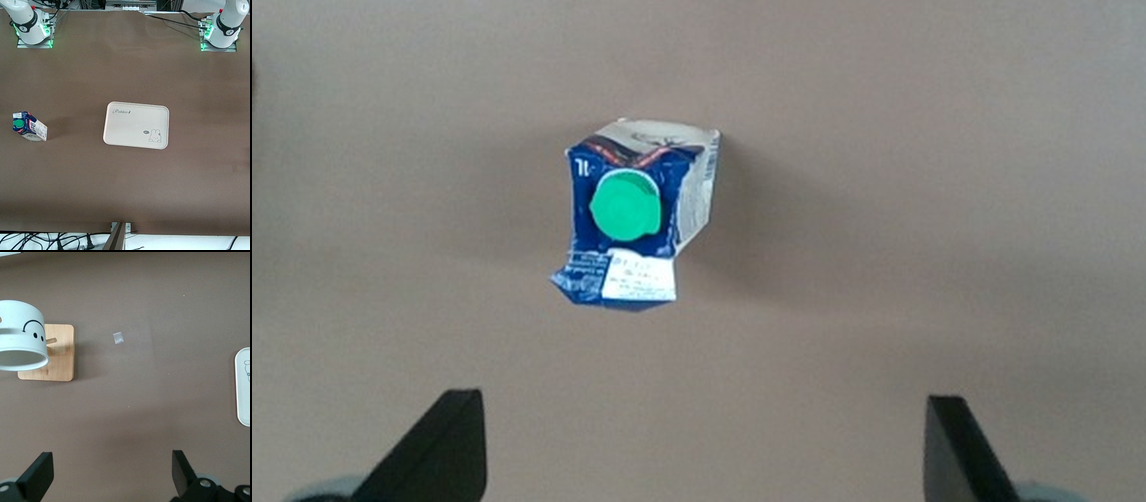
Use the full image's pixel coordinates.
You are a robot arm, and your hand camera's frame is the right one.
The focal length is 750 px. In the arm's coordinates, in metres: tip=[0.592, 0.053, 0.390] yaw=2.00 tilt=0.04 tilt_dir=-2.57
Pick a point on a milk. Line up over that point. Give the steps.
Milk: pixel (638, 217)
Spot straight below the gripper: (746, 184)
Offset right in the picture ≈ -0.047 m
Offset up in the picture ≈ 0.010 m, ignoring height (the point only appears below the landing spot because of the viewpoint)
Picture right, in the arm's axes = (cos(yaw), sin(yaw)) = (cos(2.00), sin(2.00)) = (-0.416, 0.909)
Picture up, in the arm's axes = (-sin(yaw), cos(yaw)) = (-0.909, -0.416)
Move = offset right × picture right + offset up × picture up = -0.047 × (-0.416, 0.909) + 0.010 × (-0.909, -0.416) = (0.010, -0.047) m
Goal = tip + move = (0.592, 0.053) + (0.010, -0.047) = (0.602, 0.006) m
Distance to move = √(0.010² + (-0.047)²) = 0.048 m
Lined up to begin with (within 0.02 m)? 0.048 ≥ 0.02, so no
